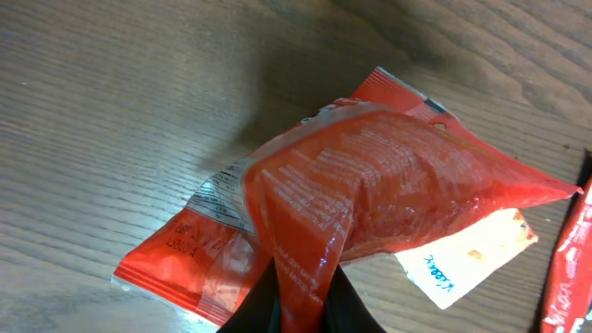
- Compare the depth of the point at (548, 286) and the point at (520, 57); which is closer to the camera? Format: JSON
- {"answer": "point at (520, 57)"}
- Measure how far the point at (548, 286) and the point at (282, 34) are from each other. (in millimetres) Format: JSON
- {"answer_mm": 256}
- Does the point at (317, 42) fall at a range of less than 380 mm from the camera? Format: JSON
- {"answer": true}
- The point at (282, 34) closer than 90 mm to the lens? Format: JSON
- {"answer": false}
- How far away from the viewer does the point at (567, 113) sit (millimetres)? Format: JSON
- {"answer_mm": 197}
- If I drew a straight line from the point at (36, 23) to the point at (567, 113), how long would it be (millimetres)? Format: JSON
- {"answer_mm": 320}
